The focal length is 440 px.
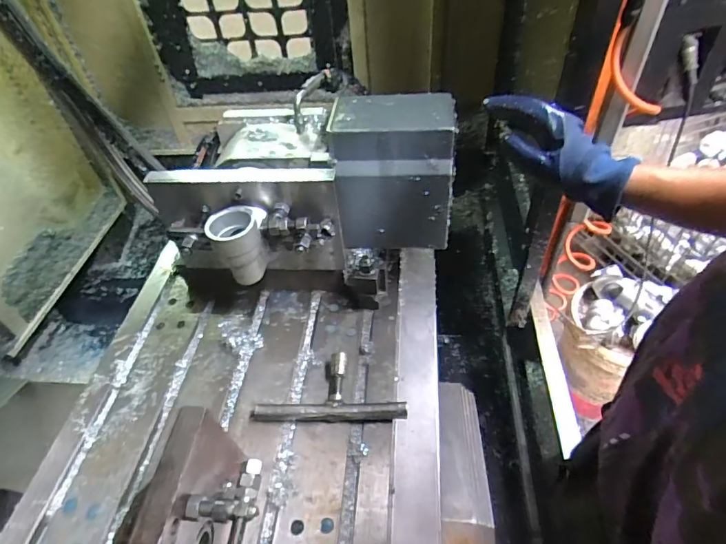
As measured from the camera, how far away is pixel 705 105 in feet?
2.815

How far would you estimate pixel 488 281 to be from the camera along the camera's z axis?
132.9cm

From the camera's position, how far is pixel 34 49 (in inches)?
37.48

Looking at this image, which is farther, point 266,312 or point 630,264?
point 630,264

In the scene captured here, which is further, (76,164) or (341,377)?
(76,164)

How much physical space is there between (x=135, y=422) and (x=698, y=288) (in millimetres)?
763

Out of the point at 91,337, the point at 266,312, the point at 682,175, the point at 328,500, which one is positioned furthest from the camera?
the point at 91,337

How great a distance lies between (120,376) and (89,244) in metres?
0.898

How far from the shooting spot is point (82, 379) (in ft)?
4.005

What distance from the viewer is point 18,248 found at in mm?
1262

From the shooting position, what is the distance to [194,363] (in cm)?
78.5

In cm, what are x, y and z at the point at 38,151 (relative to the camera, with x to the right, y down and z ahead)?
(-96.4, -35.8, 131.8)

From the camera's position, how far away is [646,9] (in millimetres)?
579

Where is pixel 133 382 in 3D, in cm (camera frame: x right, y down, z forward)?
(-39.6, 19.1, 76.4)

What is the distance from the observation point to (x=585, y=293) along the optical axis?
1.239 meters

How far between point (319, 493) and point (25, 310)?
1.126m

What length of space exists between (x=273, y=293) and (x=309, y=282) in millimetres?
76

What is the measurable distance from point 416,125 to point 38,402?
44.71 inches

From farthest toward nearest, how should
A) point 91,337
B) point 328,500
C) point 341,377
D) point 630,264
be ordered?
point 630,264
point 91,337
point 341,377
point 328,500

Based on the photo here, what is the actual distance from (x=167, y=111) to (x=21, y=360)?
88.2 cm

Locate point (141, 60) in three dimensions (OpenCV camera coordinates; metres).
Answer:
(-0.694, -0.661, 1.387)

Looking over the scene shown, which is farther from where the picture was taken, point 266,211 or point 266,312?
point 266,312

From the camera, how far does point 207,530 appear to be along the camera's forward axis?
520 millimetres
